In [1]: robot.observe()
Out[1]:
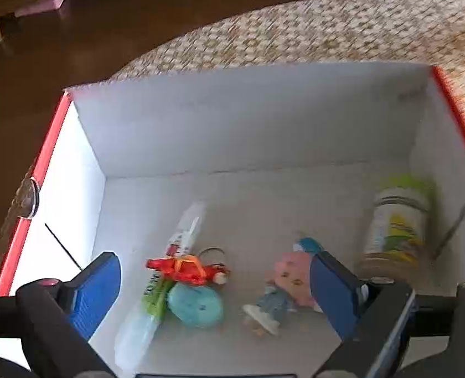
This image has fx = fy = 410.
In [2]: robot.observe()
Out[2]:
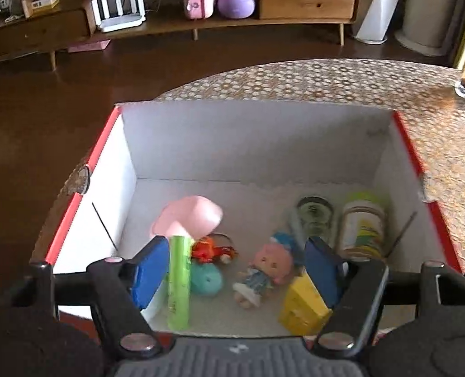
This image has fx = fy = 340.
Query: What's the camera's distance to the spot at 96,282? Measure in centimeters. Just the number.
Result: 9.1
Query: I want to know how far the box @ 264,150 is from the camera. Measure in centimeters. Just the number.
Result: 34.8
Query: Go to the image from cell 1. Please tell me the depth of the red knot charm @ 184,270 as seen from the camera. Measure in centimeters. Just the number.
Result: 27.7
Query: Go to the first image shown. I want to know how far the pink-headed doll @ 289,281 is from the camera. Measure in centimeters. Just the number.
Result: 26.9
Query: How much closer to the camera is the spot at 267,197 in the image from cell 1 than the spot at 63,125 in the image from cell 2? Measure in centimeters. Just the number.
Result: 95.0
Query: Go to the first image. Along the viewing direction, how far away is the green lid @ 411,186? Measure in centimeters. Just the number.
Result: 28.1
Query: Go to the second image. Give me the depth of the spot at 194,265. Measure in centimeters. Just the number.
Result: 29.1
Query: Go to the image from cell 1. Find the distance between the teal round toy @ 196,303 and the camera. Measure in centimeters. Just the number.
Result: 27.0
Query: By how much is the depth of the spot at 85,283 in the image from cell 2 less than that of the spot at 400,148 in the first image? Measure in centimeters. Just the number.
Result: 23.8
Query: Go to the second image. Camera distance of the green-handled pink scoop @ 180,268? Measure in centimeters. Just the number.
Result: 27.6
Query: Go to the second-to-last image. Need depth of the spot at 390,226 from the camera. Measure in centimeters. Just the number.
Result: 26.5
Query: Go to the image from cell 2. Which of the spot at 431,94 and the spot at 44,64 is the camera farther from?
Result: spot at 44,64
